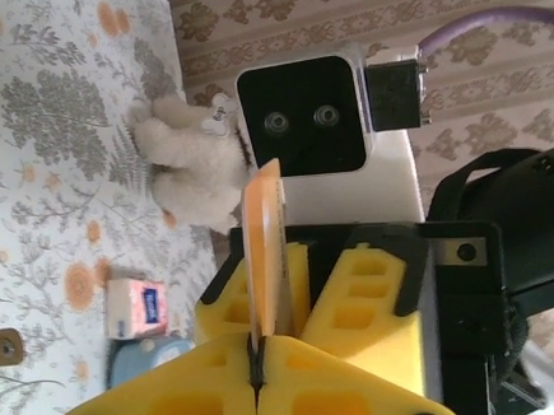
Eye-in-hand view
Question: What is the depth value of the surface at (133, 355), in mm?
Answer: 435 millimeters

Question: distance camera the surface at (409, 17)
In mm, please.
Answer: 734 millimeters

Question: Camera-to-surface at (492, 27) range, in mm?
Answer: 708 millimeters

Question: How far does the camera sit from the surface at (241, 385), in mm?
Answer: 72 millimeters

